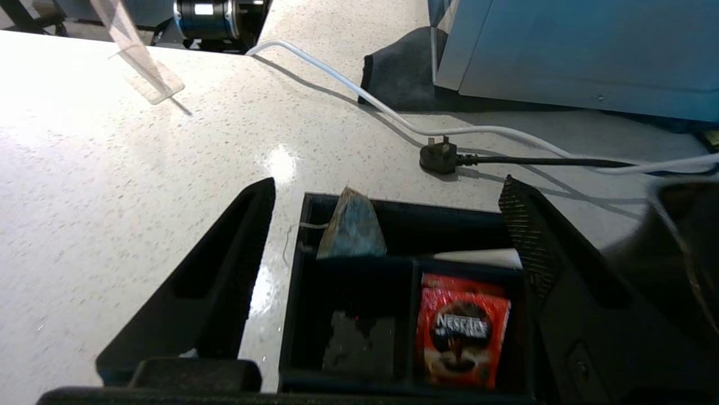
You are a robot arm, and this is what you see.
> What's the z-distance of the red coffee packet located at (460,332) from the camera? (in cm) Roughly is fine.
26 cm or so.
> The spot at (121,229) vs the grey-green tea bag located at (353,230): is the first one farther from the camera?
Yes
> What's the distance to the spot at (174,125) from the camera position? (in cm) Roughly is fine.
Roughly 39 cm from the viewpoint.
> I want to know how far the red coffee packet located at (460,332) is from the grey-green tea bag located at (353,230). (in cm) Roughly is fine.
Roughly 11 cm.
